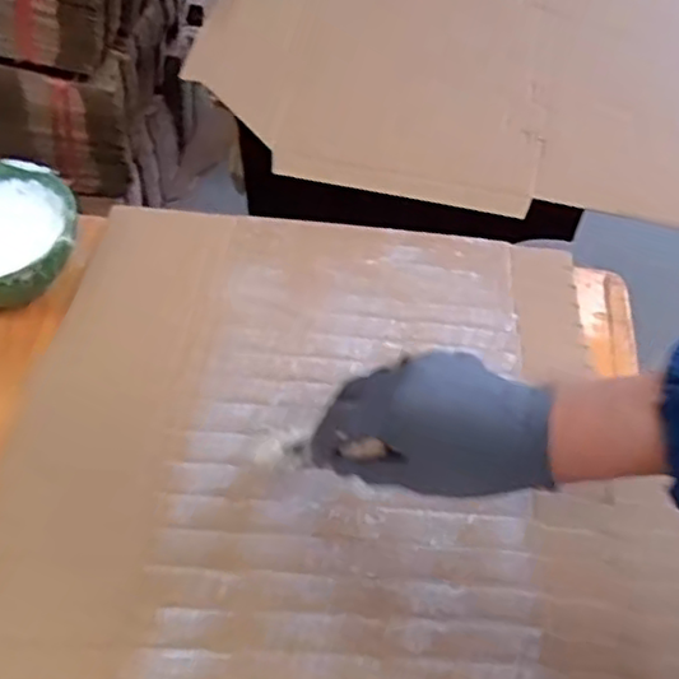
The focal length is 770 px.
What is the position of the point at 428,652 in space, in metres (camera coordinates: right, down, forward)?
(0.055, 0.191, 0.463)

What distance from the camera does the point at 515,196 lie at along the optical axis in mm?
744

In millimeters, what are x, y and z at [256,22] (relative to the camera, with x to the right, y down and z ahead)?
(-83, -331, 822)

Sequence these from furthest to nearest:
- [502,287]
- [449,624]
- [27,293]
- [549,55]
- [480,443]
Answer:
[549,55] → [502,287] → [27,293] → [449,624] → [480,443]

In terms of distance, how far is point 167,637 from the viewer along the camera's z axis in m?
0.471

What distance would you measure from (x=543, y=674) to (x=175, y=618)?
226 mm

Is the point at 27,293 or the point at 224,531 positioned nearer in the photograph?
the point at 224,531

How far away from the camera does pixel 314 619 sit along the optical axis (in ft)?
1.555

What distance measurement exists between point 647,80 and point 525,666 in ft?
2.141

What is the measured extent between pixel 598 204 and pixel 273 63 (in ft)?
1.173

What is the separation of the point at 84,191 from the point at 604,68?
3.084ft

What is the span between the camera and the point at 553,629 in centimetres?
47.5

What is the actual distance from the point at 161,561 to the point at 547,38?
26.59 inches

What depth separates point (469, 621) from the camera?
47.6 cm

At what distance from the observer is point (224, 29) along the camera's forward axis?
82.2 centimetres

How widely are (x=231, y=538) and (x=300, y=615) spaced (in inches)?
2.75

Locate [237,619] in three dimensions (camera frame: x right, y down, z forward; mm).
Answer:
(-60, 170, 474)

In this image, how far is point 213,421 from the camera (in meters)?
0.577

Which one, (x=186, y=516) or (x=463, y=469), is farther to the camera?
(x=186, y=516)

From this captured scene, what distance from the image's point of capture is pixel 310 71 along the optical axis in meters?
0.791

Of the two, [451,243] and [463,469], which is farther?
[451,243]

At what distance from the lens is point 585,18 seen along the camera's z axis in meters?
0.856

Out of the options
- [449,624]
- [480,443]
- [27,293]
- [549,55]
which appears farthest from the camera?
[549,55]
